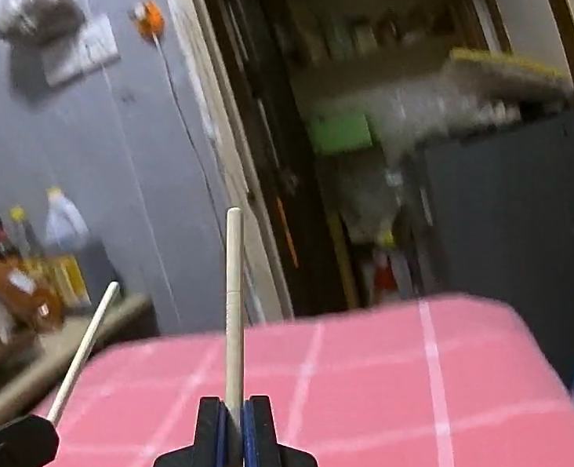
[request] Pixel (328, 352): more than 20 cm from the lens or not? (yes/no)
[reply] yes
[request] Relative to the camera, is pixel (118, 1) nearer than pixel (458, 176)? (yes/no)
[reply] yes
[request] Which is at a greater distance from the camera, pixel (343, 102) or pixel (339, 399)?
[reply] pixel (343, 102)
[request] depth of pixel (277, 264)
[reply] 91 cm
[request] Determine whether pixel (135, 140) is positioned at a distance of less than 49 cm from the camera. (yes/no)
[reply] no
